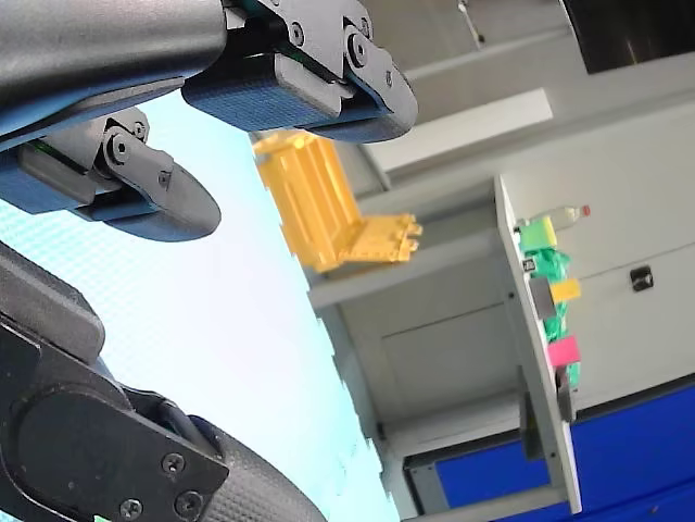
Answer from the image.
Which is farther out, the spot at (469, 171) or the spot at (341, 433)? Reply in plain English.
I'd go with the spot at (469, 171).
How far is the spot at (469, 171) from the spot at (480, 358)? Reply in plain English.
0.63 meters or so.
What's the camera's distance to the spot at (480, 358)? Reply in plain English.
Looks like 2.43 meters.
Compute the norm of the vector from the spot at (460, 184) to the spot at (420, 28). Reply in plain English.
It comes to 0.55 meters.
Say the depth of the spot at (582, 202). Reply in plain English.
Around 2.17 meters.
